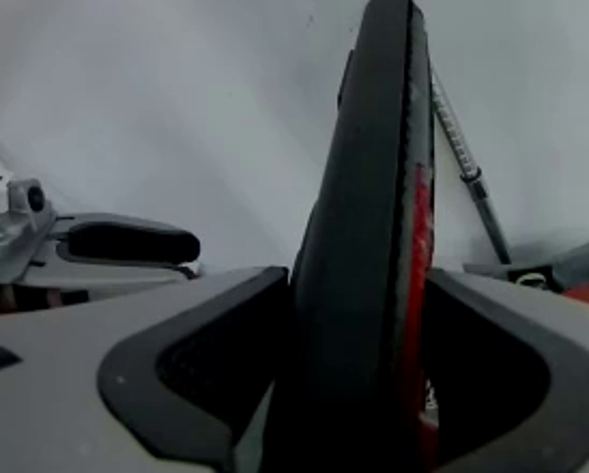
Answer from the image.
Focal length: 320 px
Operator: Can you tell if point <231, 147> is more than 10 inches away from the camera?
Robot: Yep
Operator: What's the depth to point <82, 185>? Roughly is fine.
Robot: Around 57 inches
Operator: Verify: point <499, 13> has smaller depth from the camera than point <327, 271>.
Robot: Nope
